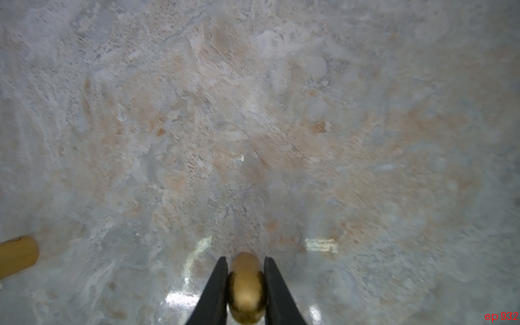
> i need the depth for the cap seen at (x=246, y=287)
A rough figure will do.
It's 3 in away.
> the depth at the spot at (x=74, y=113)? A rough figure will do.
Somewhere near 5 in.
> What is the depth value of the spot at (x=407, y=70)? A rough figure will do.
4 in or so.
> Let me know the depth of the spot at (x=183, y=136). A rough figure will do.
The depth is 4 in.
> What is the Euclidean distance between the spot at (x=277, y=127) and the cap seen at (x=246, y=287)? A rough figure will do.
approx 3 in
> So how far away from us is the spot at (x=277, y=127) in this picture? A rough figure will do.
4 in.
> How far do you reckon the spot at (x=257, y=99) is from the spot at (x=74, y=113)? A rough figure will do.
About 5 in.
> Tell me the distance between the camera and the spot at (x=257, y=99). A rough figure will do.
Its depth is about 4 in.
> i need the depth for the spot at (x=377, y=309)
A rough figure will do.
Depth: 4 in.
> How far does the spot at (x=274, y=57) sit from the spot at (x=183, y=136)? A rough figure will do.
I'd say 3 in.
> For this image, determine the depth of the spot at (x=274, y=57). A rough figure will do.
Somewhere near 4 in.
